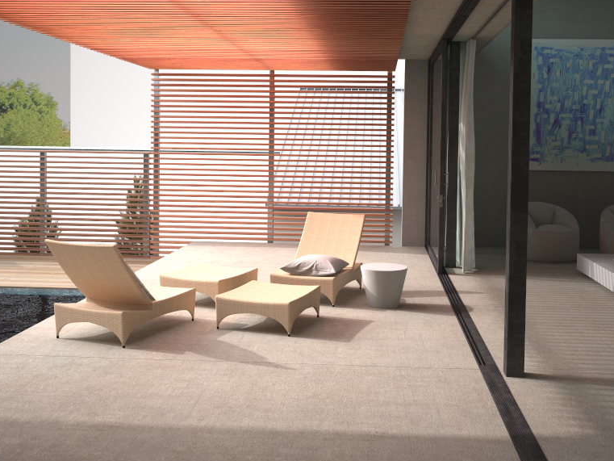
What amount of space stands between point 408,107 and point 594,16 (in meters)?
3.20

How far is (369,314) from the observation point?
688 centimetres

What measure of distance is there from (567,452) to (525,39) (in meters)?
2.63

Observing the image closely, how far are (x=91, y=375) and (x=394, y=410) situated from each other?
7.01 ft

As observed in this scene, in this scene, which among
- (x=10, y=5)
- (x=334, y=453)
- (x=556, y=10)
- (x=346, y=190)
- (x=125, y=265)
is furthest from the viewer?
(x=346, y=190)

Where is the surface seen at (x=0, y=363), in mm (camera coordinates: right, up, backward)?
(-2213, -953, -5371)

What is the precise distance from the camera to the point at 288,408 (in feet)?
14.7

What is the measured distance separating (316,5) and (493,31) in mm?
3197

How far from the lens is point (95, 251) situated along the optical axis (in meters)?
5.64

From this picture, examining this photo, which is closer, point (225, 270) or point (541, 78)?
point (225, 270)

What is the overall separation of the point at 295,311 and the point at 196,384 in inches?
57.3

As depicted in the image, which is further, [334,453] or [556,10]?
[556,10]

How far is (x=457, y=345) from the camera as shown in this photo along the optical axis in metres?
5.86

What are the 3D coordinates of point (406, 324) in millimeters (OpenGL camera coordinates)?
(898, -847, -6501)

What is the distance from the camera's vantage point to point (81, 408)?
4.49 m

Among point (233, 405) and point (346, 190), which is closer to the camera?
point (233, 405)

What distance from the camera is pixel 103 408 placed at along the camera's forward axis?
14.8ft

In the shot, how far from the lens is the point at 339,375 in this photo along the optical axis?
5103mm

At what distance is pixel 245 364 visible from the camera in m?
5.36

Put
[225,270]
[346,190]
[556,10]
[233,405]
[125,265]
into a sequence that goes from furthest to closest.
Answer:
[346,190]
[556,10]
[225,270]
[125,265]
[233,405]

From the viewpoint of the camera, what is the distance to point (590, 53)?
1071cm

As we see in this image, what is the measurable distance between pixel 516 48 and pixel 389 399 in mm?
2489

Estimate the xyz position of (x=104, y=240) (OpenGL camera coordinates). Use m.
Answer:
(-3.32, -0.16, -11.94)
